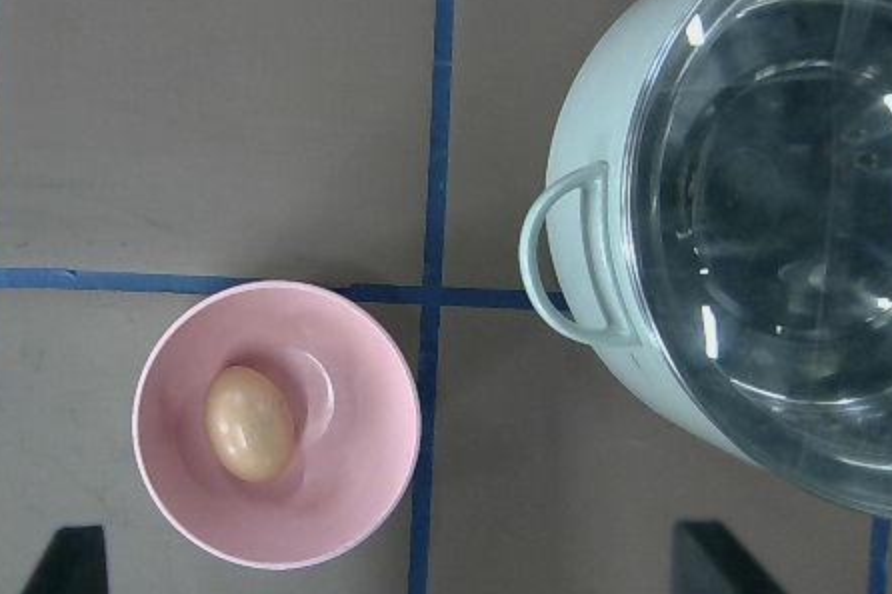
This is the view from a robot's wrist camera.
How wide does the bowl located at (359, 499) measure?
approximately 13.3 cm
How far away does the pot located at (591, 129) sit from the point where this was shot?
approximately 38.1 cm
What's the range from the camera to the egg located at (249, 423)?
approximately 46.5 cm
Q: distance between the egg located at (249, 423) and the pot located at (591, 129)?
approximately 22.0 cm
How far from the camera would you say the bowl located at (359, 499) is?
approximately 43.6 cm
